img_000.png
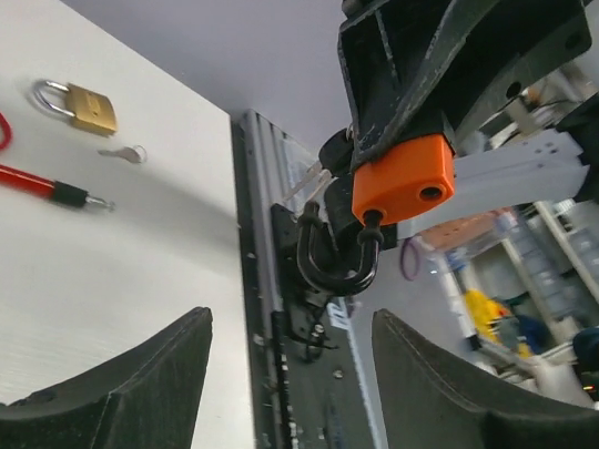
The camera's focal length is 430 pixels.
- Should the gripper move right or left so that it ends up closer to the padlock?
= left
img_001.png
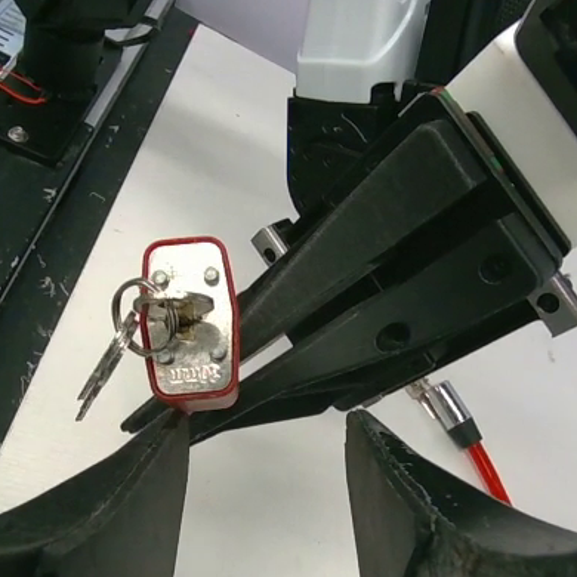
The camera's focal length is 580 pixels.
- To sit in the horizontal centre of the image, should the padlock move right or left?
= right
